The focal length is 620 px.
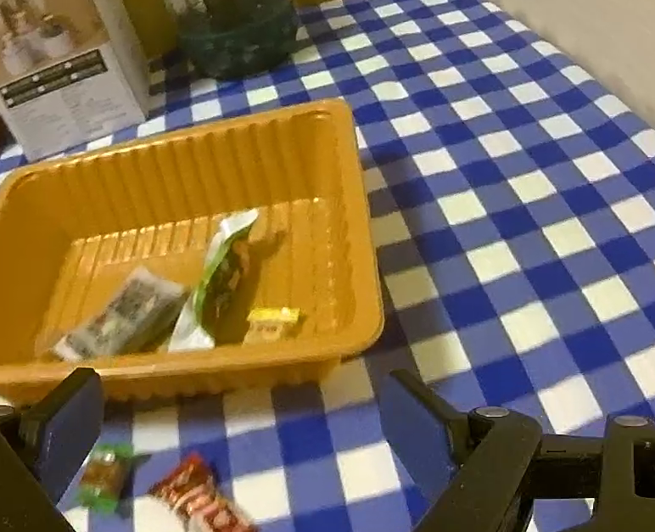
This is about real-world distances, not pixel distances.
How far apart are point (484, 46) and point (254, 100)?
0.227 metres

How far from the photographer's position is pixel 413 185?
45.0 cm

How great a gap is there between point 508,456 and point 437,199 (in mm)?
362

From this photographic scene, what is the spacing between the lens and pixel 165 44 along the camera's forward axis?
672 mm

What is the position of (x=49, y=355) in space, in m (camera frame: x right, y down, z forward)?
(-0.180, 0.061, 0.385)

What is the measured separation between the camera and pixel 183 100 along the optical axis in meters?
0.601

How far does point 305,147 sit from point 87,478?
25.8cm

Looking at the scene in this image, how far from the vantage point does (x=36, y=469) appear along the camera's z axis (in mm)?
86

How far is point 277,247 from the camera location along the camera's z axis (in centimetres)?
42.9

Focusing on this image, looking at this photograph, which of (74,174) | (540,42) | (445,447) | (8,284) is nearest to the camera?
(445,447)

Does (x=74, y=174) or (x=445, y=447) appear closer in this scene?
(x=445, y=447)

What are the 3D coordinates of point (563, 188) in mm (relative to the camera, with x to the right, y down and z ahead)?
(165, -51, 419)

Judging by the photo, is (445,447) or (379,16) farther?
(379,16)

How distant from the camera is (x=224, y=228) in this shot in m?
0.410

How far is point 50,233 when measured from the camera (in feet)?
1.507

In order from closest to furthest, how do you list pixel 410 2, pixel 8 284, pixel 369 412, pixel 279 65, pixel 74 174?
pixel 369 412 < pixel 8 284 < pixel 74 174 < pixel 279 65 < pixel 410 2

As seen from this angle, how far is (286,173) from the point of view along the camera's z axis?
17.53 inches

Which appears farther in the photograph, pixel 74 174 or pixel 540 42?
pixel 540 42

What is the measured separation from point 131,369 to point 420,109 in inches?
13.10

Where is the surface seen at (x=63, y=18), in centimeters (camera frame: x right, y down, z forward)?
(-22.7, -21.7, 49.1)

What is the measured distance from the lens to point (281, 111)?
0.428 metres

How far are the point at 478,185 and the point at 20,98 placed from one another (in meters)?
0.416

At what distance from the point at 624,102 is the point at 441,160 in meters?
0.178
